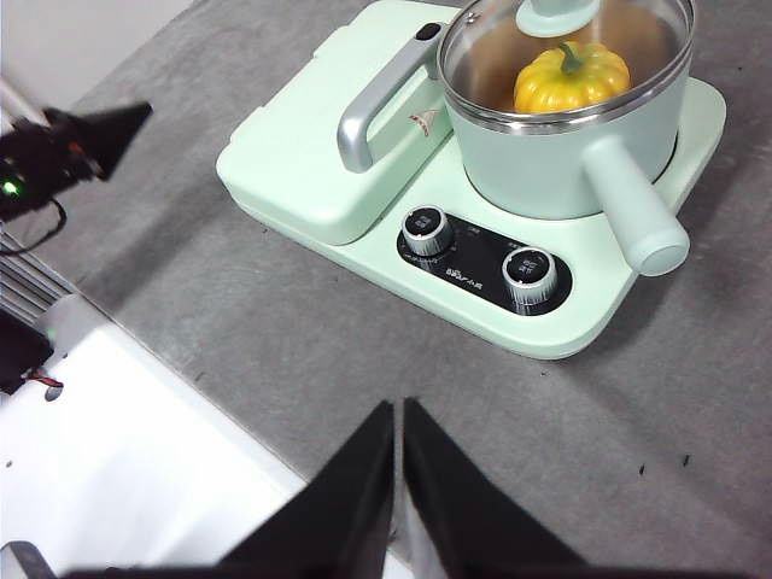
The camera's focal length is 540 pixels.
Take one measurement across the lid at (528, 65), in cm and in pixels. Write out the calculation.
Actual span ≈ 14.8 cm
Edges: (440, 65), (685, 65)
Apparent span = 685 − 440 = 245 px
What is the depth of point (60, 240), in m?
0.631
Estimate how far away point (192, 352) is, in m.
0.483
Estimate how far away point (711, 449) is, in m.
0.326
